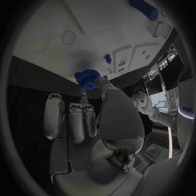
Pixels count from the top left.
Tell me the distance from the viewpoint to the surface at (x=63, y=80). (in m)
The camera is 0.170 meters from the surface at (x=63, y=80).

Which is closest to the camera between the surface at (x=133, y=47) and the surface at (x=63, y=78)?
The surface at (x=133, y=47).

the depth at the surface at (x=88, y=55)? (in m)
0.116 meters from the camera.

distance camera the surface at (x=102, y=36)
(in m)
Close to 0.079 meters.

Compute the norm of the vector from the surface at (x=63, y=75) to the surface at (x=102, y=36). (in m)
It's about 0.136 meters.

From the camera, how far is the surface at (x=63, y=75)? (in m)
0.144 meters.

